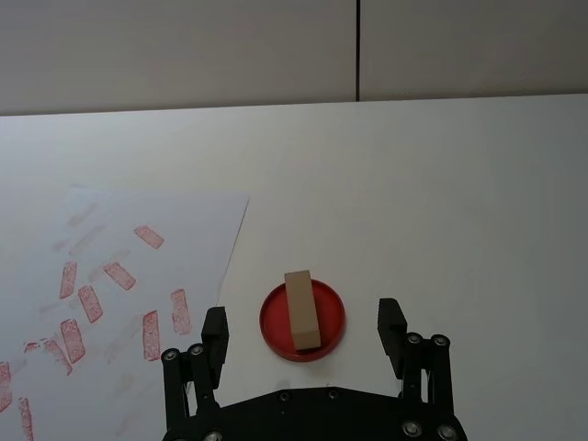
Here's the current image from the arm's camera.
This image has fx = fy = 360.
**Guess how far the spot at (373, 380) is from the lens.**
9.5 inches.

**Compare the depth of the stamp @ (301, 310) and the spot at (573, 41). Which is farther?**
The spot at (573, 41).

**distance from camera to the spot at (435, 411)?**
4.1 inches.

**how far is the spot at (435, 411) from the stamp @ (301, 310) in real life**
5.5 inches.

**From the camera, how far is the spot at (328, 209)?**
13.8 inches.

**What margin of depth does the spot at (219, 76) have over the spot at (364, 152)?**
2.6 inches.

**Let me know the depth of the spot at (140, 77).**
18.8 inches.

